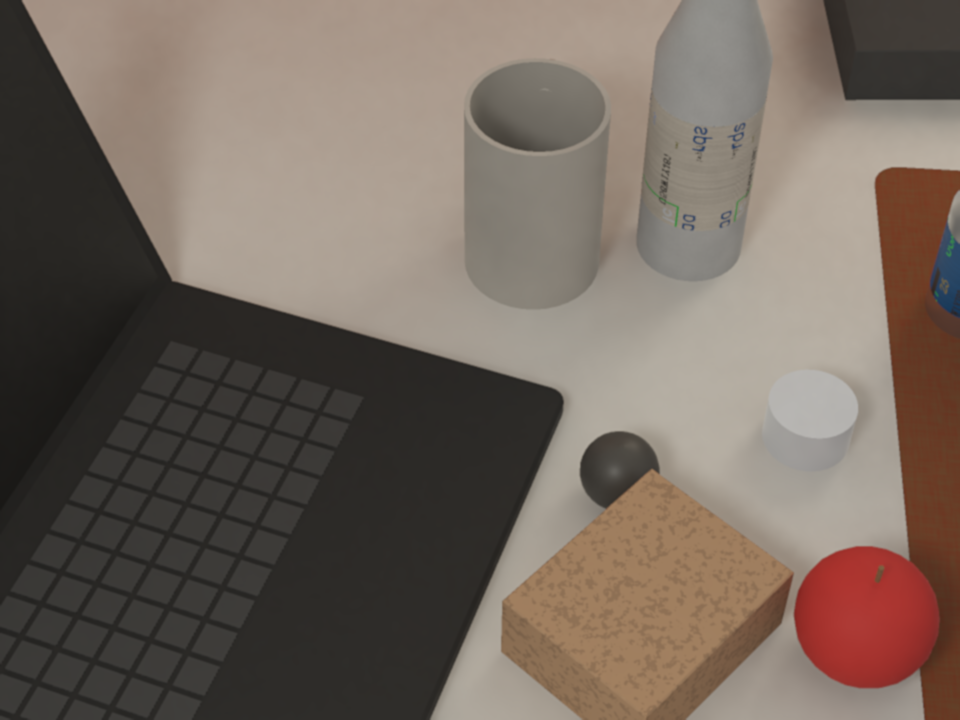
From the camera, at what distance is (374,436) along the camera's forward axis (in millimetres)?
896

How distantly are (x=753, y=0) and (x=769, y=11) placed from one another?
11.23 inches

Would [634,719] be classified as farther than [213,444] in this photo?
No

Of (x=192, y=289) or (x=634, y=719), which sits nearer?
(x=634, y=719)

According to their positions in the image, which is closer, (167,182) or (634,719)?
(634,719)

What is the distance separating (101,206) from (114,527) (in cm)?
17.0

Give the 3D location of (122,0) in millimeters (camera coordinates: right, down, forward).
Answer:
(-233, -234, 1146)

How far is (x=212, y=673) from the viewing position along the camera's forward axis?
2.638 ft

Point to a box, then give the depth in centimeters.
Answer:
(645, 608), 79.0 centimeters

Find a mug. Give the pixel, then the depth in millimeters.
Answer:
(534, 194), 903 millimeters

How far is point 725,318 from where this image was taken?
96.6 centimetres

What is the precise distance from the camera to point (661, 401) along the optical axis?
3.042 feet

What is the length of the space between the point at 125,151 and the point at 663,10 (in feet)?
1.175

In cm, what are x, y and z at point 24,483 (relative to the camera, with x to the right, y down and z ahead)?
(-22.5, 6.1, 86.9)

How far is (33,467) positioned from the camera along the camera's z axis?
0.874 meters

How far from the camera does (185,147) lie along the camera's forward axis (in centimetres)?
105.4

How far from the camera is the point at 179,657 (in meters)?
0.810

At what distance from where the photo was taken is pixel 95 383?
0.914 m

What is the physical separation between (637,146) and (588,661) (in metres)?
0.389
